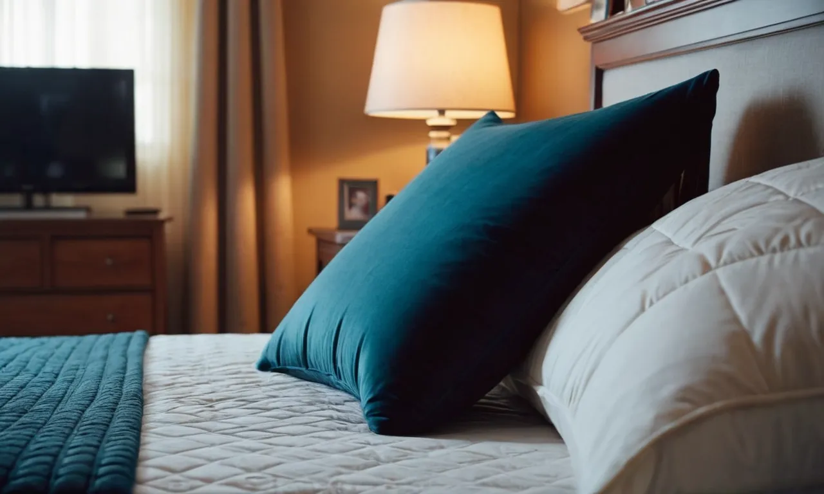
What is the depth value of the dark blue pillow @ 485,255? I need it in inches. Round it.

It's 56in away.

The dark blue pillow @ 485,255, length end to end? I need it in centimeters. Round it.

around 56cm

